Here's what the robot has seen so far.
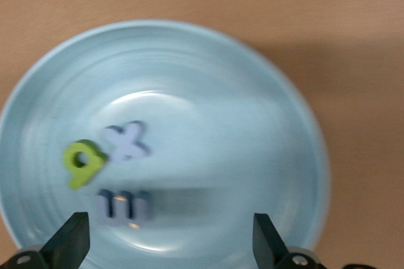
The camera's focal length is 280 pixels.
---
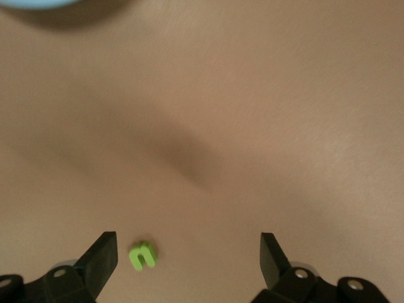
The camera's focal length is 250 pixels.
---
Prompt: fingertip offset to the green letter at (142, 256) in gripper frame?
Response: 5.1 cm left, 4.6 cm down and 7.3 cm forward to get there.

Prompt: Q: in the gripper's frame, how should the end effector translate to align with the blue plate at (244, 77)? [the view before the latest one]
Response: Correction is 4.2 cm right and 8.8 cm up.

